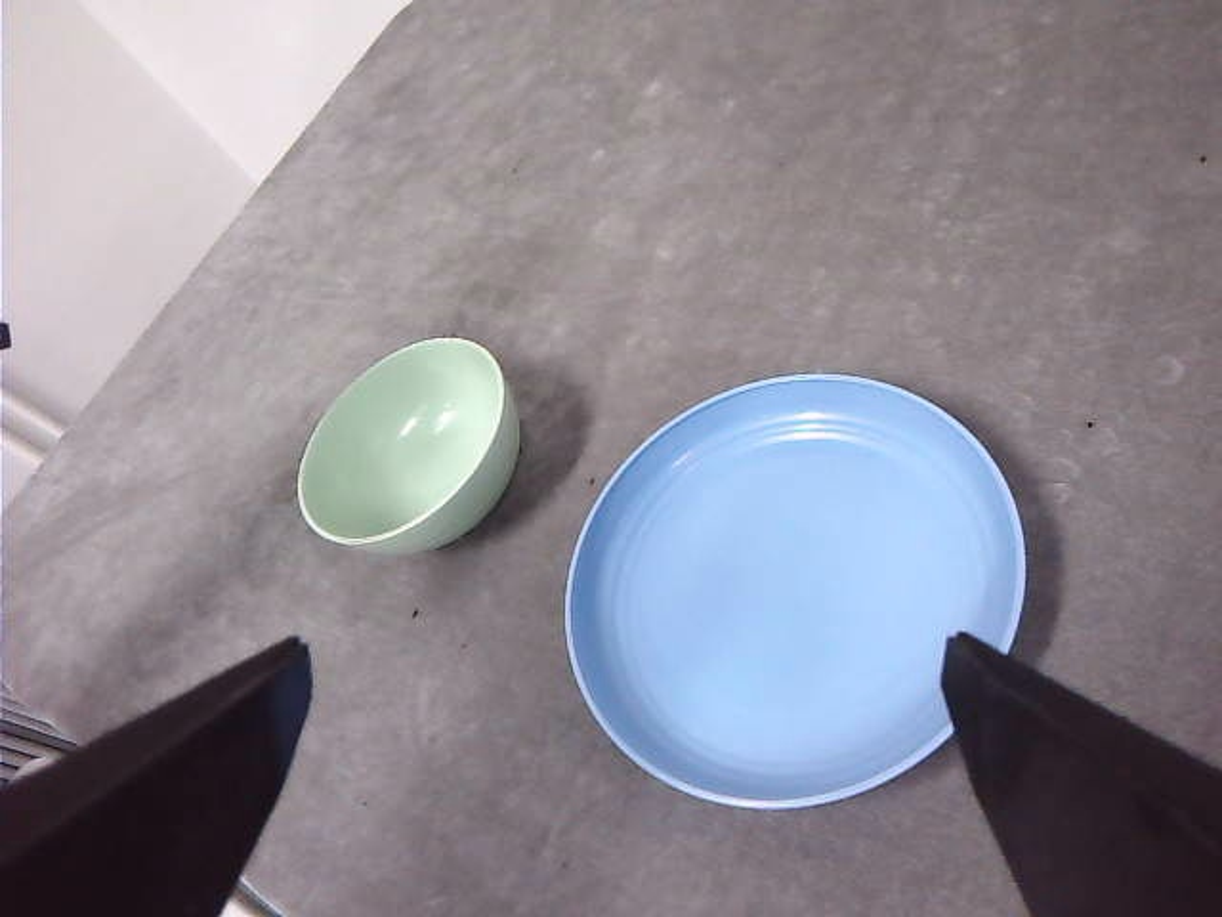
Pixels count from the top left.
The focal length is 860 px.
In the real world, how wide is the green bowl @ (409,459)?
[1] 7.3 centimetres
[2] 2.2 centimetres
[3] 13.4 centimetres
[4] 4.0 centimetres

3

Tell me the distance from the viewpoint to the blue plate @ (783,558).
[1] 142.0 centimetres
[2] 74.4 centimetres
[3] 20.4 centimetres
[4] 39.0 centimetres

4

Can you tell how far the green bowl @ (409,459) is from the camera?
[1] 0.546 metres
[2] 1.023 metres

1

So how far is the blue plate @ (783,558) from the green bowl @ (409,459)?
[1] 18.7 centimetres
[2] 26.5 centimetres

2

